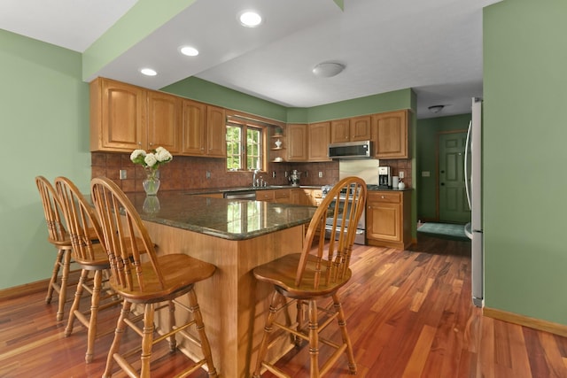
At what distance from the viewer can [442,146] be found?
613 centimetres

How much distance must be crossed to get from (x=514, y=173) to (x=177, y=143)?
11.4ft

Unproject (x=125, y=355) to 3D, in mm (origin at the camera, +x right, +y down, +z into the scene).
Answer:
(-791, 833, 1349)

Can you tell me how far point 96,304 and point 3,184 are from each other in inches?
72.6

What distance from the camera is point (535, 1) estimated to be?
1.90 metres

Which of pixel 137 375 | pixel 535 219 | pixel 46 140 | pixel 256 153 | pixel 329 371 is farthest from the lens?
pixel 256 153

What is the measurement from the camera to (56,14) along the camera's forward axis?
225cm

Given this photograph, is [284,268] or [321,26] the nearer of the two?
[284,268]

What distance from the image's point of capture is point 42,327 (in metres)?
1.94

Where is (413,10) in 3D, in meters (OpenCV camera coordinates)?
(1.06, -1.46, 2.19)

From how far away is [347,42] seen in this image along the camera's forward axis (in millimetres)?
2748

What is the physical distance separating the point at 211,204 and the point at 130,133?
5.52 ft

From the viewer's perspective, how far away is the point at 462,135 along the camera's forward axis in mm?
5887

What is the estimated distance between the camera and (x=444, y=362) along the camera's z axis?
1577mm

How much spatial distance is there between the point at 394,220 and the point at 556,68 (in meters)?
2.57

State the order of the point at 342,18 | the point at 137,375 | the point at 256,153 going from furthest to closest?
the point at 256,153 > the point at 342,18 > the point at 137,375

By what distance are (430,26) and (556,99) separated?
1.18 m

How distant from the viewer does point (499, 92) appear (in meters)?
2.02

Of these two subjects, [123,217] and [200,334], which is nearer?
[200,334]

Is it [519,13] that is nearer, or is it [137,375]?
[137,375]

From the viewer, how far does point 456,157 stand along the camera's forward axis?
19.6ft

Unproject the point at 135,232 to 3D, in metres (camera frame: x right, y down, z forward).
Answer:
(-1.08, 0.32, 1.98)

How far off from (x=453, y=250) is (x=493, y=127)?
2507 millimetres
